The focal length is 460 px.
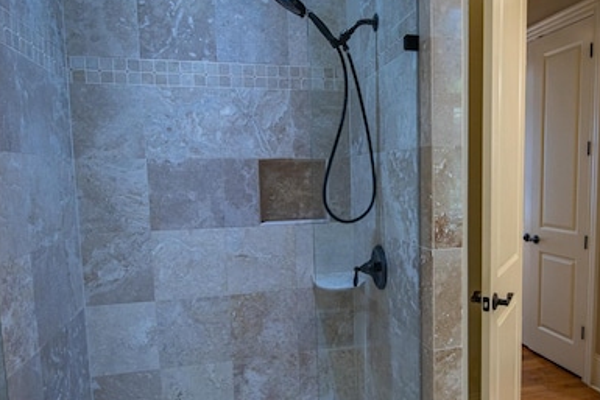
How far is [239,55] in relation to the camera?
2212 millimetres

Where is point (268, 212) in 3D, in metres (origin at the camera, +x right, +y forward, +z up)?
(-0.14, 2.28, -0.07)

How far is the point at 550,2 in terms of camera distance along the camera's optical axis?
3061 mm

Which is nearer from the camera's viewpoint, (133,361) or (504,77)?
(504,77)

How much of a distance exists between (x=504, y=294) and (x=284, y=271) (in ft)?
3.34

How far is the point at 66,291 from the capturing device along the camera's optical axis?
1.93 metres

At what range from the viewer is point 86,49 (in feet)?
6.96

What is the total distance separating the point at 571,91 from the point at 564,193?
0.68 m

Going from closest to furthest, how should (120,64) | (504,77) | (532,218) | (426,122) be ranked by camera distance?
(426,122) < (504,77) < (120,64) < (532,218)

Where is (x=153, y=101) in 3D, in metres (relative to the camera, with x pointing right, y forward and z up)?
(-0.61, 2.16, 0.41)

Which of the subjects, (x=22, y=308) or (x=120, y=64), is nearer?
(x=22, y=308)

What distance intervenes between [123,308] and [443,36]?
1.72 metres

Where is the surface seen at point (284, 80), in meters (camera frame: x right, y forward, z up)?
(-0.06, 2.23, 0.55)

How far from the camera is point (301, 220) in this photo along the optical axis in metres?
2.29

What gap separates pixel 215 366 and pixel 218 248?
1.82 feet

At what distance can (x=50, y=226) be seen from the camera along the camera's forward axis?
1.81 m

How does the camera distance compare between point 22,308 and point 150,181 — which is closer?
point 22,308

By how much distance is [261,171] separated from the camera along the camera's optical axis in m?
2.25

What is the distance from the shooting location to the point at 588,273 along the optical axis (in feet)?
8.97

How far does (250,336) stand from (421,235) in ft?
3.70

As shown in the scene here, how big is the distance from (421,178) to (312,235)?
917mm

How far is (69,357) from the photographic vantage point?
1.90m

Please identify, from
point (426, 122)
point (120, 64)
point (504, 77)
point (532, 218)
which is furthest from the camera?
point (532, 218)
